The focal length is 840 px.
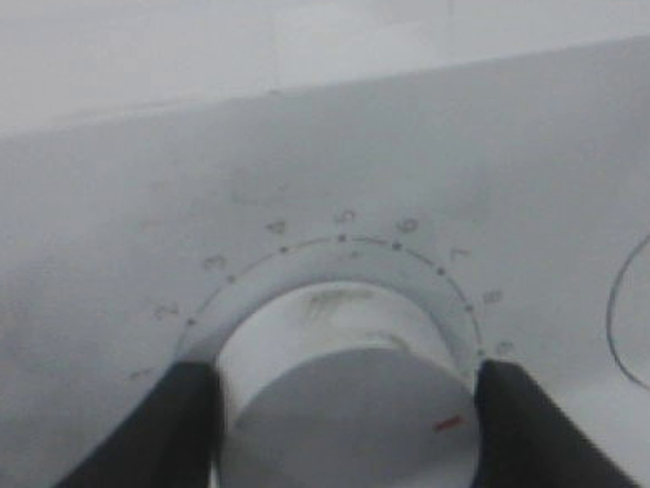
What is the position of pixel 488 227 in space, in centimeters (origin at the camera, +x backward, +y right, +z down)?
(-12.1, 2.4, -0.2)

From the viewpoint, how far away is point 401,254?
120 millimetres

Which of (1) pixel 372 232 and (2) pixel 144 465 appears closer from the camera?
(2) pixel 144 465

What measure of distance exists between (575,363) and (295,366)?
52 millimetres

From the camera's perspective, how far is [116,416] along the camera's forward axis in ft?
0.400

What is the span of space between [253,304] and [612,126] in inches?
2.25

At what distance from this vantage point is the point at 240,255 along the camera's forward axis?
0.116 meters

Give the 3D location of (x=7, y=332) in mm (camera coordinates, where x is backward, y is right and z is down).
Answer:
(-114, -42, 12)

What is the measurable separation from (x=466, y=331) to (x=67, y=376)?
0.190 ft

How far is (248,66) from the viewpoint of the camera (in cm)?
12.3

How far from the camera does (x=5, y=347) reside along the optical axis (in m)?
0.115

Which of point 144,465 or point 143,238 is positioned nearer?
point 144,465

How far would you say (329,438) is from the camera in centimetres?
10.9

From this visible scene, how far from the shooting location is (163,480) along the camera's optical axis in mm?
86

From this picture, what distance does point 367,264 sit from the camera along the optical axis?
0.393 feet

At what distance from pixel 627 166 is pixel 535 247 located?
0.018 metres

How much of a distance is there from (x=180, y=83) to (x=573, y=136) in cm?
5.7

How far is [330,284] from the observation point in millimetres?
118

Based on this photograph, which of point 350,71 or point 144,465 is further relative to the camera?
point 350,71

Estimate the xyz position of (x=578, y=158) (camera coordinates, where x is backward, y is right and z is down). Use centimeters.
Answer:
(-12.0, 3.7, -1.2)

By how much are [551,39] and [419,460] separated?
6.1 centimetres
